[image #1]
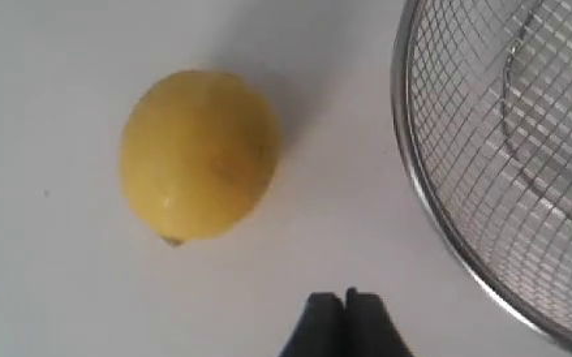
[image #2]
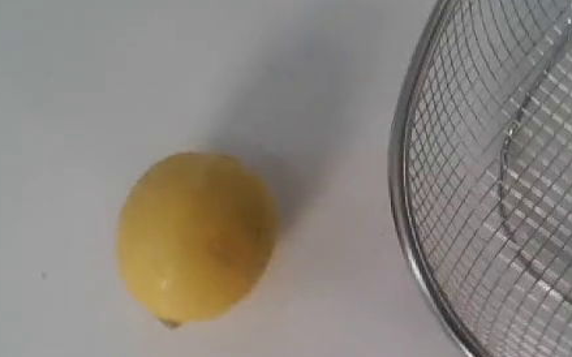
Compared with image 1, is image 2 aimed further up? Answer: Yes.
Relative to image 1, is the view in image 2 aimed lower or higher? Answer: Higher.
